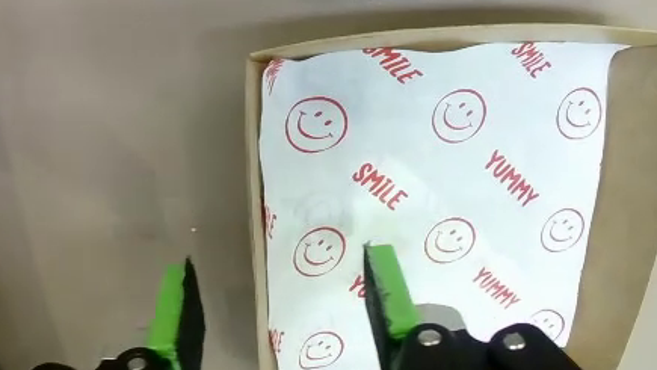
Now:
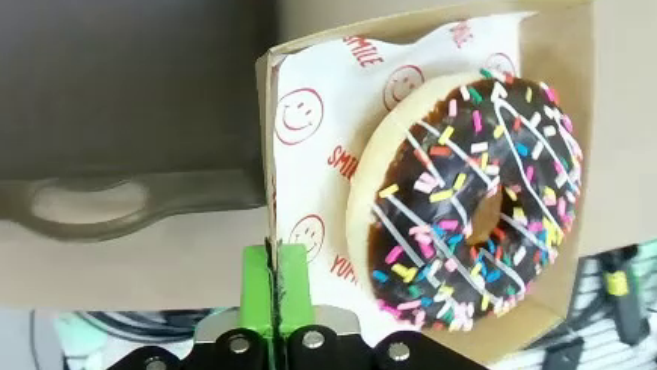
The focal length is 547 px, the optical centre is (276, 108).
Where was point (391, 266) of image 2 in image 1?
out of view
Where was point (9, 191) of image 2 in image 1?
out of view
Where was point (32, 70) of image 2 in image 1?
out of view
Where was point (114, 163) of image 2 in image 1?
out of view
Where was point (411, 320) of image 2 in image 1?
out of view
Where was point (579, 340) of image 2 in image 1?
out of view
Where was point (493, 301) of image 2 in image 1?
out of view
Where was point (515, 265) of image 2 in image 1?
out of view
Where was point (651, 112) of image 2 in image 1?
out of view
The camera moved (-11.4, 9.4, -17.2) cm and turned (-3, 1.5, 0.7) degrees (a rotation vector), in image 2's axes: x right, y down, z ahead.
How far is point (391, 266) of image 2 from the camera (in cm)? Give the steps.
Same point in image 1: out of view, so can't triangulate
Depth by eye ≈ 16.2 cm
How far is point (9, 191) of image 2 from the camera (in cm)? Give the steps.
Same point in image 1: out of view, so can't triangulate
Depth by eye ≈ 36.1 cm
